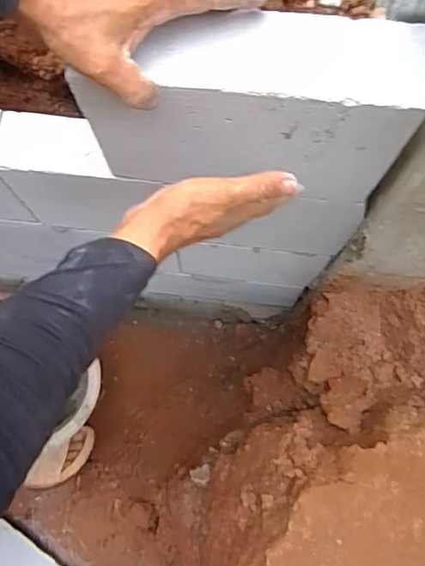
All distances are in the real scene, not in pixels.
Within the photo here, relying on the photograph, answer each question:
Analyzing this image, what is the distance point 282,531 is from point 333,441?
0.146 meters

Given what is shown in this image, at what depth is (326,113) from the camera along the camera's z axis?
43.1 cm

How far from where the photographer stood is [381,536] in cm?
70.0

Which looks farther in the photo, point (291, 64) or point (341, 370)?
point (341, 370)

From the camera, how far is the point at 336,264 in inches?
30.68

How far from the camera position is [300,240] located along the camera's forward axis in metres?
0.746

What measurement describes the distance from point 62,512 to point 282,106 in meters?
1.004

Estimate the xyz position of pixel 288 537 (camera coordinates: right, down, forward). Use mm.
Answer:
(97, 326, 683)

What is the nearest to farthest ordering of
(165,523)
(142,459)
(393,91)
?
(393,91) → (165,523) → (142,459)

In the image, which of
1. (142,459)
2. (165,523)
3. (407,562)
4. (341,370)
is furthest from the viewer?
(142,459)

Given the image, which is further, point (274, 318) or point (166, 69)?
point (274, 318)

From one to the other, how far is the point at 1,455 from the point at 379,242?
1.609 ft

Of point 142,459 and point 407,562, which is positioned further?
point 142,459

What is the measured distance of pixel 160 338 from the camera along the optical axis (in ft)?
4.113

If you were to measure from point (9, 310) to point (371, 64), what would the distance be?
0.333 metres

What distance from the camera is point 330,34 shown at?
421mm

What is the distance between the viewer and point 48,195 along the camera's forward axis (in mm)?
685

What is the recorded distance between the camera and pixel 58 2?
1.211 ft

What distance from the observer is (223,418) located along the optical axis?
1029 mm

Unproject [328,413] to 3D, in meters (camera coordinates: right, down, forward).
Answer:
(0.172, 0.194, 0.791)

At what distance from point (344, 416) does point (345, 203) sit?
33.4 centimetres

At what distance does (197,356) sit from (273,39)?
86.6cm

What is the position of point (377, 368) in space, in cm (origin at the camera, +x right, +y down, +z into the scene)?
(27.0, 14.0, 87.7)
